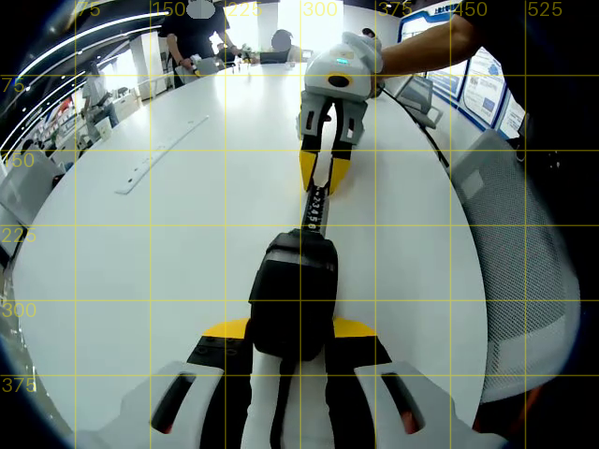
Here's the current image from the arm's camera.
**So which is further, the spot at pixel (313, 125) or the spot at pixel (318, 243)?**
spot at pixel (313, 125)

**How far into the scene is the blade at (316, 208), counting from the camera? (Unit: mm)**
229

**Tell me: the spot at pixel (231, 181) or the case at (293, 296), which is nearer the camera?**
case at (293, 296)

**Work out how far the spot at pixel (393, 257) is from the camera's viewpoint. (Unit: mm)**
211

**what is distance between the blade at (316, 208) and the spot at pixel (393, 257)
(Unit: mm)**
110

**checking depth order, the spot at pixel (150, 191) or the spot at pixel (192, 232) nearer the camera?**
spot at pixel (192, 232)

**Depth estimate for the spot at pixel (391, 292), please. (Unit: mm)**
187

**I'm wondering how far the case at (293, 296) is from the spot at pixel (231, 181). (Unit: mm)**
229

